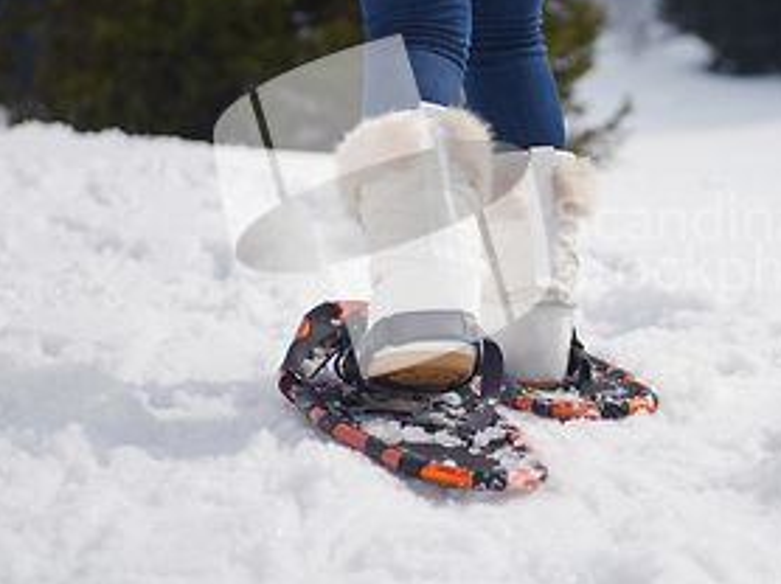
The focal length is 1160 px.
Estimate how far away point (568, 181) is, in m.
1.417
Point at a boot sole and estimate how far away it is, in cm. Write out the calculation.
Pixel: (422, 369)
Edges: (369, 369), (473, 369)
Span in the image = 473 - 369 = 104 px
Actual span ~ 11.0 cm
Depth = focal length * actual span / span in the image = 1160 * 11.0 / 104 = 122.7 cm
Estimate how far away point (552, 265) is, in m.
1.397
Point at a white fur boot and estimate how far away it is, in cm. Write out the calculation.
Pixel: (419, 240)
Edges: (417, 110), (422, 388)
Span in the image = sqrt((422 - 417)**2 + (388 - 110)**2) = 278 px
Actual span ~ 29.4 cm
Depth = focal length * actual span / span in the image = 1160 * 29.4 / 278 = 122.7 cm
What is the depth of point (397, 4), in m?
1.325
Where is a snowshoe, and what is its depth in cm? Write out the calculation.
Pixel: (405, 414)
Edges: (287, 352), (543, 478)
Span in the image = sqrt((543 - 287)**2 + (478 - 352)**2) = 285 px
Actual span ~ 30.7 cm
Depth = focal length * actual span / span in the image = 1160 * 30.7 / 285 = 125.0 cm
